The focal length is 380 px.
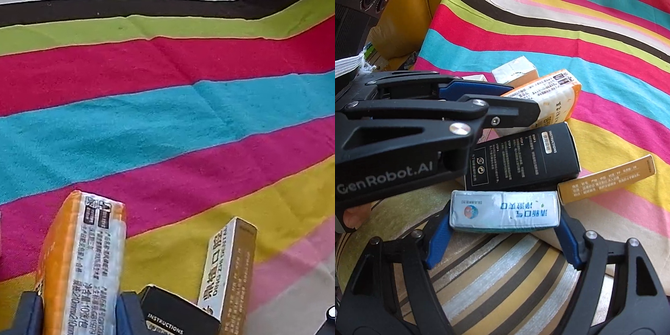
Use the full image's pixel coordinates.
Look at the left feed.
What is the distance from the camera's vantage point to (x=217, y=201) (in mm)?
237

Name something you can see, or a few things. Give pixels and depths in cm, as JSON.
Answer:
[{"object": "orange tissue pack", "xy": [83, 271], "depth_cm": 11.8}, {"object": "striped cloth", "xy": [22, 56], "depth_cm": 25.9}]

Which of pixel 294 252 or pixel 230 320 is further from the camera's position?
pixel 294 252

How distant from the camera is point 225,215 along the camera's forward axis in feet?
0.761

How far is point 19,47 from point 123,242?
204 mm

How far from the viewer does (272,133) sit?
1.012 feet

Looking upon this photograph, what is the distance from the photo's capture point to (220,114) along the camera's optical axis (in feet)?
0.969

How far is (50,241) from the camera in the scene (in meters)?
0.134

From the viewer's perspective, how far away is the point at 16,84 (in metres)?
0.239

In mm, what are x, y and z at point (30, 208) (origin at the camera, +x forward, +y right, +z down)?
(186, -71, 21)

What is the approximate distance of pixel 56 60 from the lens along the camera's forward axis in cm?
26.9

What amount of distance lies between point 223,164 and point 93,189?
97mm

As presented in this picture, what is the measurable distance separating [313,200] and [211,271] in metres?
0.130

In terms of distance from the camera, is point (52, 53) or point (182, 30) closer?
point (52, 53)

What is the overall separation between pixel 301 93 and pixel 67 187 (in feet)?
0.930

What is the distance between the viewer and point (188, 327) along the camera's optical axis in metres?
0.140

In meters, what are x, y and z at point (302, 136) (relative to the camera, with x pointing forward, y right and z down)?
(0.325, 0.124, -0.029)

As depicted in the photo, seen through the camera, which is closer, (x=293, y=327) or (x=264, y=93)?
(x=293, y=327)
